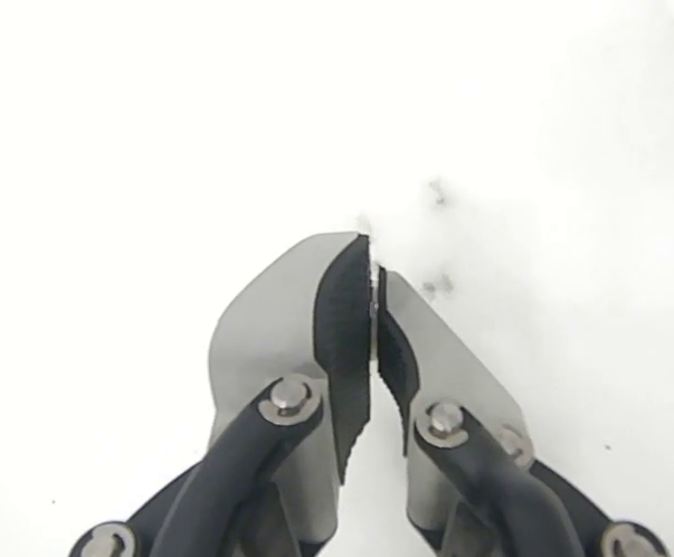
> Taking 30 centimetres as the threshold, is the spot at column 138, row 223 beyond it from the camera?
no
> depth of the spot at column 29, row 330
Report lengths in centimetres. Roughly is fine. Number only.
20
> Is the distance from the camera to the spot at column 62, row 441 smaller than the distance from the camera to the spot at column 25, row 27?
yes
